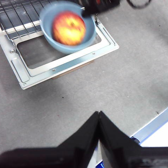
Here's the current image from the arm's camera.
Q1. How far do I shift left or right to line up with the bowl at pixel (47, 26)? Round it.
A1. Looks like 13 centimeters left.

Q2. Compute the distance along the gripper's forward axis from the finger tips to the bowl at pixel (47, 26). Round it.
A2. Around 32 centimeters forward.

